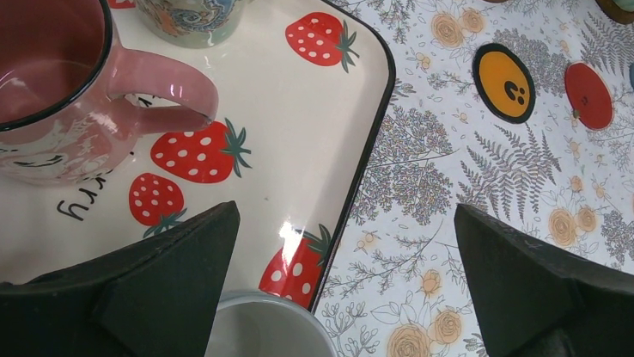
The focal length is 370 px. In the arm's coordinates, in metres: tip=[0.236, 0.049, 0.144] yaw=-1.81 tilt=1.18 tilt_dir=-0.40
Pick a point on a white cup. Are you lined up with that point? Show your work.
White cup: pixel (266, 336)
Where the gripper would land if lowered vertically: (280, 237)
Error right in the picture ≈ -0.011 m
Error up in the picture ≈ -0.061 m
Picture right, in the arm's axes = (cos(yaw), sin(yaw)) = (cos(-1.81), sin(-1.81)) = (-0.237, -0.972)
Picture up, in the arm's axes = (-sin(yaw), cos(yaw)) = (0.972, -0.237)
Move = error right × picture right + error up × picture up = -0.011 × (-0.237, -0.972) + (-0.061) × (0.972, -0.237) = (-0.057, 0.025) m
Target = tip + move = (0.236, 0.049) + (-0.057, 0.025) = (0.179, 0.074) m
Length of the move = √((-0.057)² + 0.025²) = 0.062 m
Lined up (within 0.02 m)? 0.062 ≥ 0.02, so no
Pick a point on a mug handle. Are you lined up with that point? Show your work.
Mug handle: pixel (147, 74)
Where the gripper would land if lowered vertically: (280, 237)
Error right in the picture ≈ -0.081 m
Error up in the picture ≈ 0.055 m
Picture right, in the arm's axes = (cos(yaw), sin(yaw)) = (cos(-1.81), sin(-1.81)) = (-0.237, -0.972)
Picture up, in the arm's axes = (-sin(yaw), cos(yaw)) = (0.972, -0.237)
Move = error right × picture right + error up × picture up = -0.081 × (-0.237, -0.972) + 0.055 × (0.972, -0.237) = (0.073, 0.066) m
Target = tip + move = (0.236, 0.049) + (0.073, 0.066) = (0.309, 0.115) m
Length of the move = √(0.073² + 0.066²) = 0.098 m
Lined up (within 0.02 m)? 0.098 ≥ 0.02, so no
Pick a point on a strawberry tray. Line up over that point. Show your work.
Strawberry tray: pixel (301, 110)
Where the gripper would land if lowered vertically: (280, 237)
Error right in the picture ≈ 0.011 m
Error up in the picture ≈ 0.100 m
Picture right, in the arm's axes = (cos(yaw), sin(yaw)) = (cos(-1.81), sin(-1.81)) = (-0.237, -0.972)
Picture up, in the arm's axes = (-sin(yaw), cos(yaw)) = (0.972, -0.237)
Move = error right × picture right + error up × picture up = 0.011 × (-0.237, -0.972) + 0.100 × (0.972, -0.237) = (0.095, -0.034) m
Target = tip + move = (0.236, 0.049) + (0.095, -0.034) = (0.331, 0.015) m
Length of the move = √(0.095² + (-0.034)²) = 0.101 m
Lined up before the move (within 0.02 m)? 0.101 ≥ 0.02, so no
